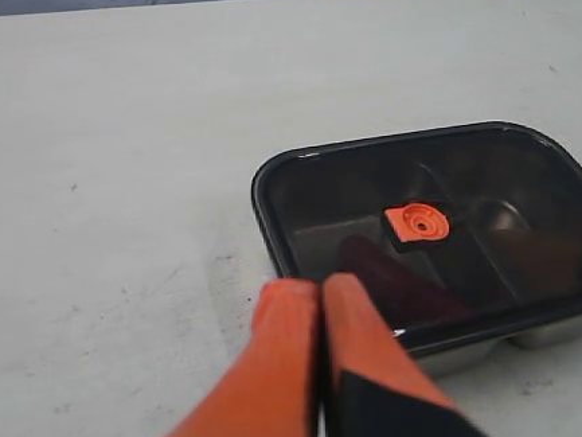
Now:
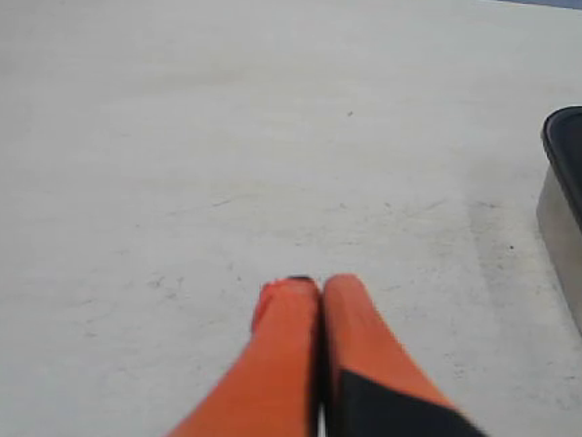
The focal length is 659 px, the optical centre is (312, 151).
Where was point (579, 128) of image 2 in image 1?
[284, 175]
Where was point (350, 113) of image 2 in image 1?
[73, 187]
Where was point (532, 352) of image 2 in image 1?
hidden
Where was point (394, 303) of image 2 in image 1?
[139, 408]
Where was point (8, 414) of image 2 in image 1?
out of view
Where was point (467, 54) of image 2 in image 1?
[191, 77]
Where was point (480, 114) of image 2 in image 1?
[210, 150]
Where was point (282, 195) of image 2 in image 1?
[7, 317]
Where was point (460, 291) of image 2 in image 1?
[203, 369]
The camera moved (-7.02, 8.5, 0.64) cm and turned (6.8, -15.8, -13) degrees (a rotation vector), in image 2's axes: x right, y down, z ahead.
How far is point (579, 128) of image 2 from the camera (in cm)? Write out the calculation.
Match in image 1: (284, 175)
Lens distortion: small
Corrected for the turn = (284, 175) rotated by (-6.8, 15.8, 13) degrees = (454, 269)
Parallax in y = 269 - 128 = 141 px
Pixels from centre = 269 - 151 = 118 px
Depth = (focal length · move down - pixels from centre · move ahead) / parallax = (659 · 8.5 - 118 · 0.64) / 141 = (5601.5 - 75.52) / 141 = 5525.98 / 141 = 39.2 cm
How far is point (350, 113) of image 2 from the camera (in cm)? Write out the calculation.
Match in image 1: (73, 187)
Lens distortion: small
Corrected for the turn = (73, 187) rotated by (-6.8, 15.8, 13) degrees = (251, 229)
Parallax in y = 229 - 113 = 116 px
Pixels from centre = 229 - 151 = 78 px
Depth = (focal length · move down - pixels from centre · move ahead) / parallax = (659 · 8.5 - 78 · 0.64) / 116 = (5601.5 - 49.92) / 116 = 5551.58 / 116 = 47.9 cm
